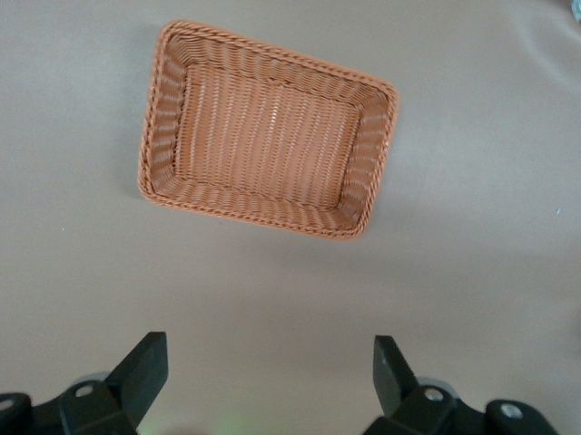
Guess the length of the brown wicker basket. 34.2 centimeters
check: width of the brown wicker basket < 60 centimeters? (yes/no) Yes
